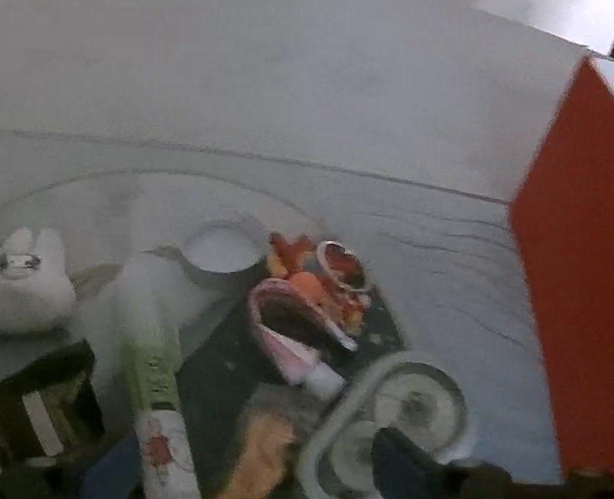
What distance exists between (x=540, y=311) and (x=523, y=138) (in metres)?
0.158

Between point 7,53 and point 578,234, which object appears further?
point 7,53

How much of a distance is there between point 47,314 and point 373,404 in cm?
13.5

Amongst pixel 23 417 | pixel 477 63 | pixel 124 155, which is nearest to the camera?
pixel 23 417

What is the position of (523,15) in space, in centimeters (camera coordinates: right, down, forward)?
(49.8, -54.3, 111.9)

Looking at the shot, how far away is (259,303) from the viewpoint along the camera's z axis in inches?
8.56

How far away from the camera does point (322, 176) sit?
0.307 m

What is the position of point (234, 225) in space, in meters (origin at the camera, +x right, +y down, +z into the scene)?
(-0.035, -0.012, 0.266)

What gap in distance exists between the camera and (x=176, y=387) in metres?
0.195

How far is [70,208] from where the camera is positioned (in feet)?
0.886

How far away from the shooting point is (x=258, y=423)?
0.195 m

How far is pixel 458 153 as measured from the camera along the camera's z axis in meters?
0.340

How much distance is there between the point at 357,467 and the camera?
18.8 centimetres

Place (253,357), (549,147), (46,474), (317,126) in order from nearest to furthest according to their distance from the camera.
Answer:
(46,474) → (253,357) → (549,147) → (317,126)

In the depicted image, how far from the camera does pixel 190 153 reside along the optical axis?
12.12 inches

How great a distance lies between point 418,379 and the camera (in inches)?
8.47

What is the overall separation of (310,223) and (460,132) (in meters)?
0.141

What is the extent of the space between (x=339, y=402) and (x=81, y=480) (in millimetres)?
129

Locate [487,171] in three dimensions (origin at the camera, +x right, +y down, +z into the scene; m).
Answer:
(0.113, -0.050, 0.332)

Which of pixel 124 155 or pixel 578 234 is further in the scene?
pixel 124 155

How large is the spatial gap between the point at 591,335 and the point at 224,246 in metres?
0.167

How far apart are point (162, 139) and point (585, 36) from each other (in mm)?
1190
